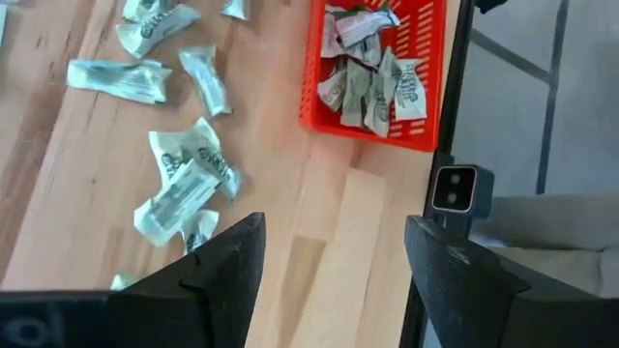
Q: How far back from the lens is the surface at (119, 47)?
A: 21.9 cm.
Q: Depth estimate for the surface at (354, 110), please.
A: 27.1 cm.
Q: Could you tell me how far apart the surface at (125, 79) and the surface at (513, 107) really are?
A: 199.7 cm.
Q: depth of the surface at (261, 48)
A: 25.9 cm.
Q: Which of these is closer to the viewer: the surface at (125, 79) or the surface at (475, 48)?
A: The surface at (125, 79).
